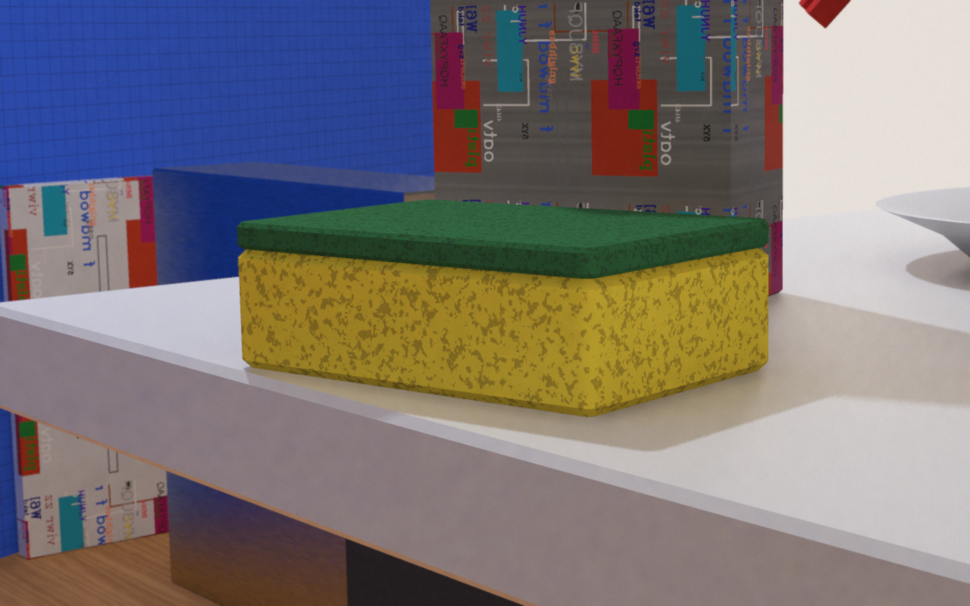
**Quick one: depth of the spot at pixel 647,148?**
about 490 millimeters

**Which has more distance from the camera: the spot at pixel 190,76 or the sponge at 508,301?**
the spot at pixel 190,76

**How far is the spot at pixel 334,325 from where the picture was taken?**
about 394 millimeters

